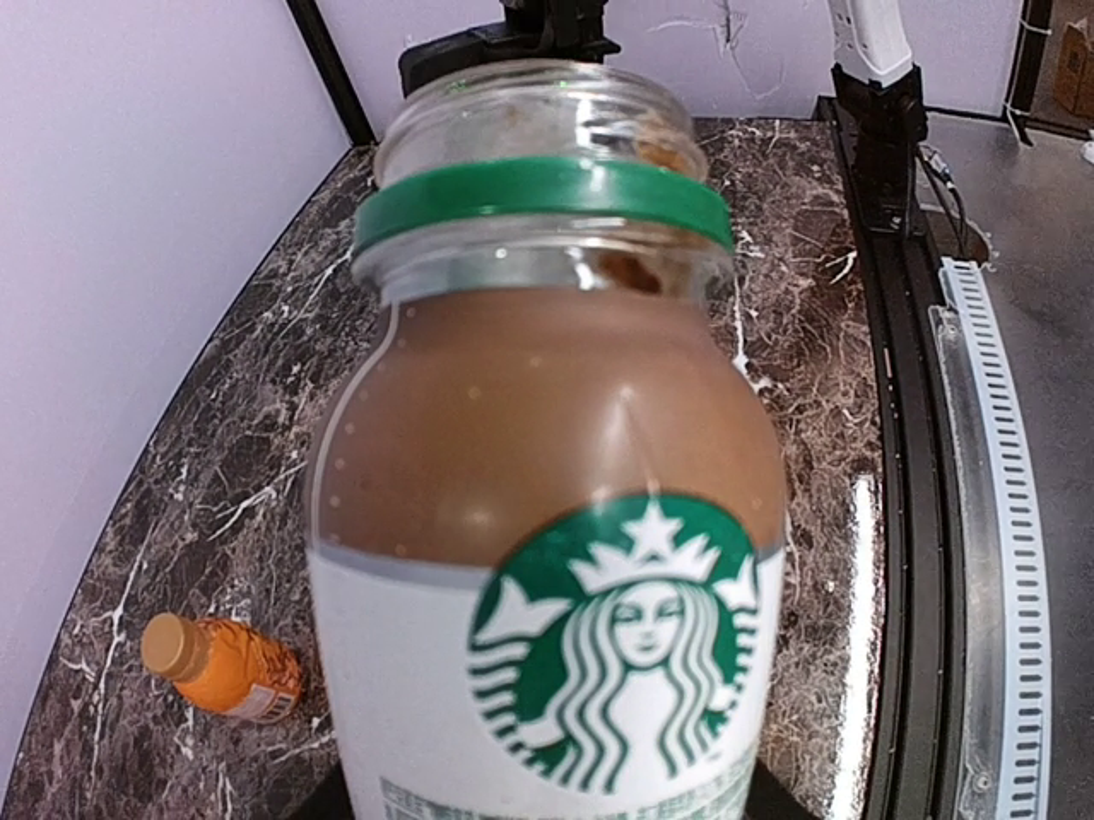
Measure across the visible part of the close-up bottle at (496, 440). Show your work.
Physical size ≈ 5.1 cm
Edges: (317, 440), (776, 440)
Size in pixels = 776 - 317 = 459 px
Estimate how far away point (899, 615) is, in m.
0.304
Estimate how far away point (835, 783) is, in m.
0.258
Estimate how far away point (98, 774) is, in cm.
34.3
